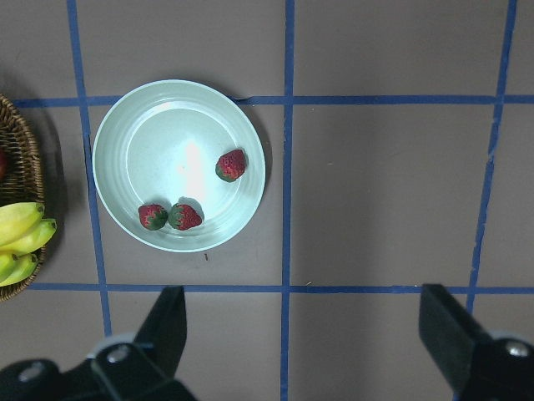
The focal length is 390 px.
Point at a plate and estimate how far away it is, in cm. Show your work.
Pixel: (162, 139)
Opposite edges: (93, 166), (264, 166)
Apparent size = 264 - 93 = 171 px
Real size ≈ 19.6 cm
Distance = focal length * real size / apparent size = 390 * 19.6 / 171 = 44.7 cm
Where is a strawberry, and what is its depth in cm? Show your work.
Pixel: (230, 164)
Opposite edges: (216, 173), (244, 160)
Apparent size = sqrt((244 - 216)^2 + (173 - 160)^2) = 31 px
Real size ≈ 3.5 cm
Distance = focal length * real size / apparent size = 390 * 3.5 / 31 = 44.0 cm
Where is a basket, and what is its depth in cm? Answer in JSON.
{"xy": [21, 185], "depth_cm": 46.5}
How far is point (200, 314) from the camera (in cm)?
51.4
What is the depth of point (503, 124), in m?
0.445
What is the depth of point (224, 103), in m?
0.425
